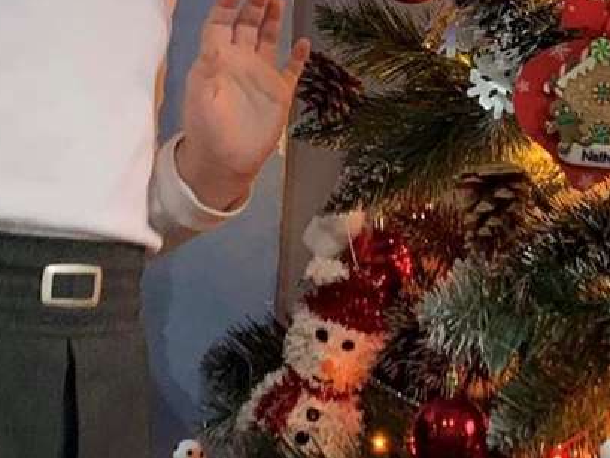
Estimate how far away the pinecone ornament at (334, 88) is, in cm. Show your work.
Opposite edges: (319, 49), (319, 137)
True size: about 6.8 cm
Apparent size = 137 - 49 = 88 px
Focal length: about 1740 px
Depth = focal length * true size / apparent size = 1740 * 6.8 / 88 = 134.5 cm
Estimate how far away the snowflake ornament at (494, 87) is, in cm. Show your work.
Opposite edges: (495, 45), (490, 118)
True size: about 5.1 cm
Apparent size = sqrt((495 - 490)^2 + (118 - 45)^2) = 73 px
Depth = focal length * true size / apparent size = 1740 * 5.1 / 73 = 121.6 cm
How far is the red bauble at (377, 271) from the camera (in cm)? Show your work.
Opposite edges: (386, 231), (386, 305)
True size: about 5.7 cm
Apparent size = 305 - 231 = 74 px
Depth = focal length * true size / apparent size = 1740 * 5.7 / 74 = 134.0 cm
